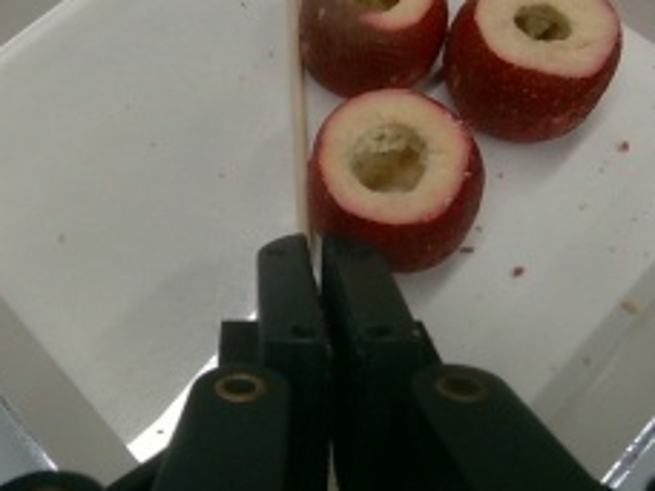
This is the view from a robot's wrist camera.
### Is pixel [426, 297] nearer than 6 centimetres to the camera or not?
no

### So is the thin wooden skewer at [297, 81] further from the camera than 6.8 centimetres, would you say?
yes

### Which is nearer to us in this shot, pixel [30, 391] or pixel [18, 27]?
pixel [30, 391]

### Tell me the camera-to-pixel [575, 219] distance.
12.5 centimetres

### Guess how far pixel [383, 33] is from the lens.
11.7 centimetres

